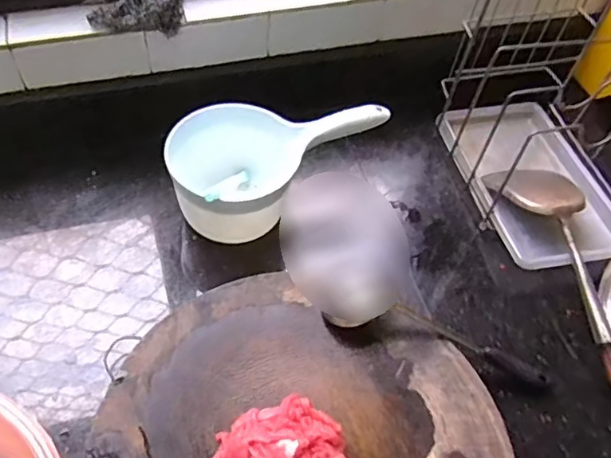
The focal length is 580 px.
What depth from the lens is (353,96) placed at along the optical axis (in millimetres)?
808

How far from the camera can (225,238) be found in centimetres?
65.4

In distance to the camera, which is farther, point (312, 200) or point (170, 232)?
point (312, 200)

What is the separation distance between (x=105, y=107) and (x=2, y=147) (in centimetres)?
13.5

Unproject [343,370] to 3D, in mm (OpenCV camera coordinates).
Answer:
(36, 136, 559)

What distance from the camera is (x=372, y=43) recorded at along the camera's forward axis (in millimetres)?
781

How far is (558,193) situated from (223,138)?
396 millimetres

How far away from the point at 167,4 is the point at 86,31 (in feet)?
0.320

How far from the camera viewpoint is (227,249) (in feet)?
2.224

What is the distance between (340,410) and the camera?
53.6cm

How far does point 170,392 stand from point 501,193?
44.4cm

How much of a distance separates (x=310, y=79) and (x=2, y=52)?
38.4 cm

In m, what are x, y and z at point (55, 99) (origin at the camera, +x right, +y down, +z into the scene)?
(-0.309, -0.160, 0.696)

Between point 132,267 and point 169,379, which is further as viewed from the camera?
point 132,267

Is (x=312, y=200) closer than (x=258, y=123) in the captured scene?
No

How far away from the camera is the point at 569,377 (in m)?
0.630

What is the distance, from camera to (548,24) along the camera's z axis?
30.16 inches

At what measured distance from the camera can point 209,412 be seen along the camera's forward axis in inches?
20.75

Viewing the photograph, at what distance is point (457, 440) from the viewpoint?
21.01 inches

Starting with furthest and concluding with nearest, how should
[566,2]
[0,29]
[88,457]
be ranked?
1. [566,2]
2. [0,29]
3. [88,457]

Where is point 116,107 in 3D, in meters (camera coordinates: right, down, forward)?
(-0.240, -0.153, 0.718)

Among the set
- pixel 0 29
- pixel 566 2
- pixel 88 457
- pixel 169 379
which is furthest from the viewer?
pixel 566 2

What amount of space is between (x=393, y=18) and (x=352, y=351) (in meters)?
0.443
